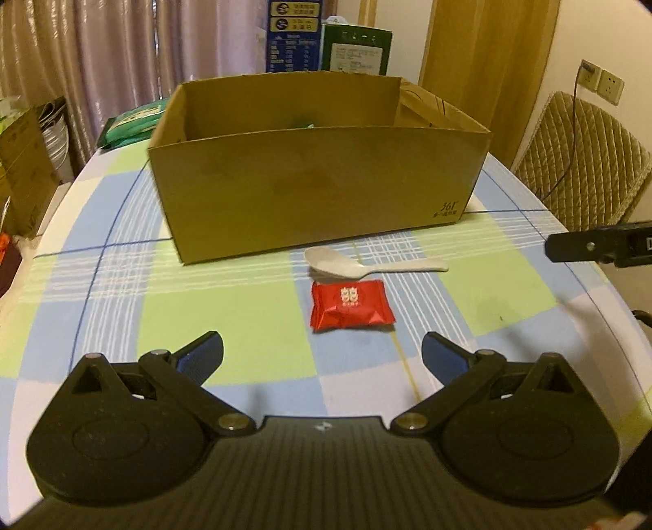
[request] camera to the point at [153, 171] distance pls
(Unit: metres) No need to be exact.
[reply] 0.19 metres.
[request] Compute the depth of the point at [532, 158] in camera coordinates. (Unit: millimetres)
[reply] 769 millimetres.
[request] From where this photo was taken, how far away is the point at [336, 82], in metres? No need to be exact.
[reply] 0.38 metres.
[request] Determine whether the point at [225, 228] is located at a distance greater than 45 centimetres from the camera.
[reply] No.
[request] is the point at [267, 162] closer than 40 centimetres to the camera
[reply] Yes.
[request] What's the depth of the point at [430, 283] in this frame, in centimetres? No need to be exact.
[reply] 28 centimetres.
